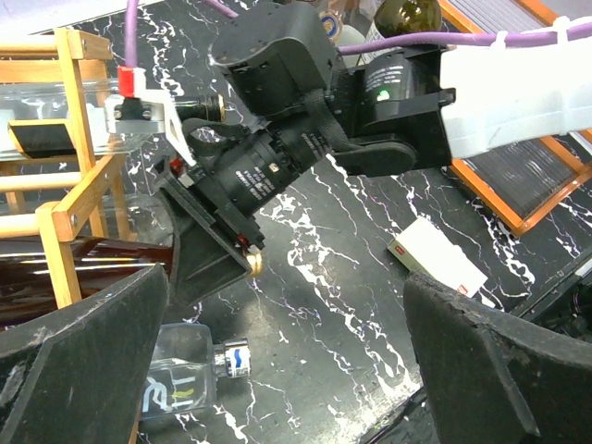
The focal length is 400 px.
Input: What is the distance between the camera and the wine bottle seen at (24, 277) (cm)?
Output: The depth is 27.1 cm.
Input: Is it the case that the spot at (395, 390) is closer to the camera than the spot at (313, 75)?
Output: nope
